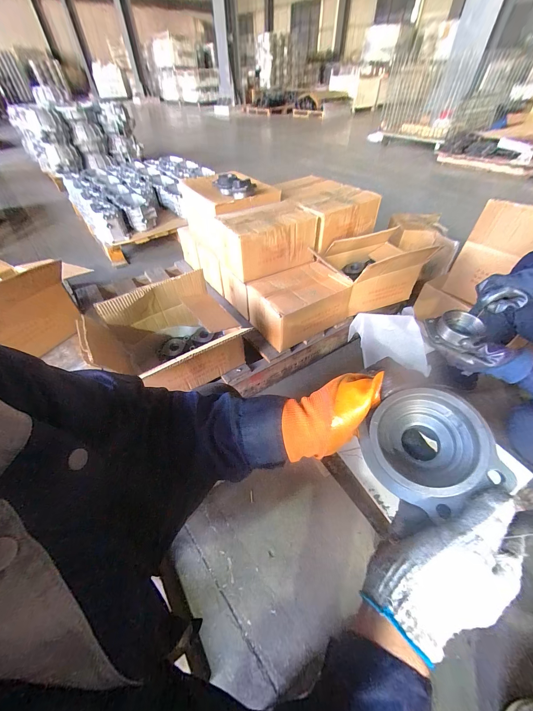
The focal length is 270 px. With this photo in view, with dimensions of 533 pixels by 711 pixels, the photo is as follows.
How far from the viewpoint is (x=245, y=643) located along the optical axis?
22.69 inches

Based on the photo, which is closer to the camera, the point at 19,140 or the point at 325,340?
the point at 325,340

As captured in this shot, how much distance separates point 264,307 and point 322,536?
67.6cm

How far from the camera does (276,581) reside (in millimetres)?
649

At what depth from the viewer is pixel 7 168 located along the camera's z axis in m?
1.890

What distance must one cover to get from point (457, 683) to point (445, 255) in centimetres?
135.0

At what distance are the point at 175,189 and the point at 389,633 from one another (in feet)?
7.082

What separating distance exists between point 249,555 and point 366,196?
1257mm

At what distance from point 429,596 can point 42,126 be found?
9.339 feet

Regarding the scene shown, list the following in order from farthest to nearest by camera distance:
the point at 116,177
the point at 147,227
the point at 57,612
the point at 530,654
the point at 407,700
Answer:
the point at 116,177 > the point at 147,227 > the point at 530,654 > the point at 407,700 > the point at 57,612

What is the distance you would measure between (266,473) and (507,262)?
1019 millimetres

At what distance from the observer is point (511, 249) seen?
85.6 cm

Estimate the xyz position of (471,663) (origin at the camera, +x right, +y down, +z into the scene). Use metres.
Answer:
(0.419, 0.629, 0.547)

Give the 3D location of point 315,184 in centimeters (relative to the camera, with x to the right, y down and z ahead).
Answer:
(21.7, -75.2, 116.6)

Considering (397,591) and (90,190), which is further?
(90,190)

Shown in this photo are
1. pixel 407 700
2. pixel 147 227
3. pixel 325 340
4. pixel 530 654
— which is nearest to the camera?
pixel 407 700

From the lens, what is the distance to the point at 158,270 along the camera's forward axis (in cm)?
149.7

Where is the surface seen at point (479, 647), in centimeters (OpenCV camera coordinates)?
(44.3, 60.8, 55.8)

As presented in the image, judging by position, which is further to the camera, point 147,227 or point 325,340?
point 147,227

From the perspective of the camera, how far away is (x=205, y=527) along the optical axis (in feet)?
2.374

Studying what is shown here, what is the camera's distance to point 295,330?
90.1 cm

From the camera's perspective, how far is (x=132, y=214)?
173.8 centimetres

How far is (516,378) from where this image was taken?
1.657 ft
